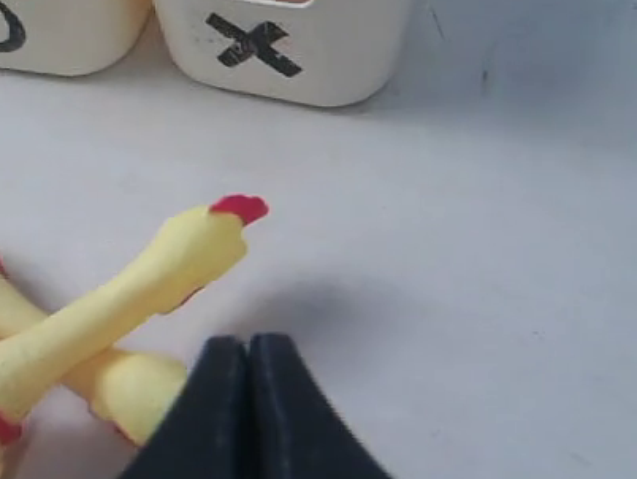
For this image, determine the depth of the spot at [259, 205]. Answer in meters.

approx. 0.387 meters

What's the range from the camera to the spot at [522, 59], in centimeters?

approx. 51.4 centimeters

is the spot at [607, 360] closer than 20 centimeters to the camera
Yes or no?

no

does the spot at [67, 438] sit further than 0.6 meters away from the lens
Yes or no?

no

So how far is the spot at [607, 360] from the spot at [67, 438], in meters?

approx. 0.269 meters

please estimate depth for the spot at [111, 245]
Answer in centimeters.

approx. 44.6 centimeters

